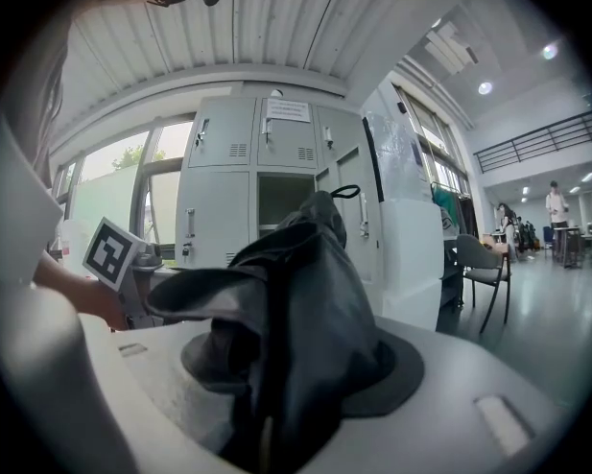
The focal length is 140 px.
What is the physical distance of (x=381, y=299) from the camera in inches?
24.71

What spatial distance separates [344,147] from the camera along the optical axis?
63.6 centimetres

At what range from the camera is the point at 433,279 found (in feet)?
2.20

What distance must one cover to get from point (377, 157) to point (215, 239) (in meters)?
0.92

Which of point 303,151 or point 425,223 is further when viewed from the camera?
point 425,223

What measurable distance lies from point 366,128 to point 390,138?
0.21 m

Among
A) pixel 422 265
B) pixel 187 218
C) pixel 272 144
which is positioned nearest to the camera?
pixel 187 218

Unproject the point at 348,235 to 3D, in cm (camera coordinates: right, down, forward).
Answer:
(16.8, -0.5, 44.4)

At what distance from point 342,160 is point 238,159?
0.40m

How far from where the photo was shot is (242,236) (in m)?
0.52

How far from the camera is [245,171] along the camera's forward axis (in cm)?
53.2

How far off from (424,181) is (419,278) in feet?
4.95

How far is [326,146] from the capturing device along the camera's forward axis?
615 mm

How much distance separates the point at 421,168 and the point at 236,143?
2.11 m

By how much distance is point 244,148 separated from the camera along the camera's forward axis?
0.54 m

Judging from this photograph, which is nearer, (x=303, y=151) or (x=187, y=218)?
(x=187, y=218)

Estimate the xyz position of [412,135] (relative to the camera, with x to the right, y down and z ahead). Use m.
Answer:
(1.595, -1.415, 1.428)

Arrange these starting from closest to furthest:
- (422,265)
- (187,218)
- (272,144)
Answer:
(187,218) < (272,144) < (422,265)

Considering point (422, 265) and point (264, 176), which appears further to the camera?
point (422, 265)

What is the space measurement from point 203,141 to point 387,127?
1.11 m

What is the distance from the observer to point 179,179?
0.47m

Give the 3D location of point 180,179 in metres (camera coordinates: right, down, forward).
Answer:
(-0.461, -0.228, 0.474)

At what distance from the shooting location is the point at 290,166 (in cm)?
57.2
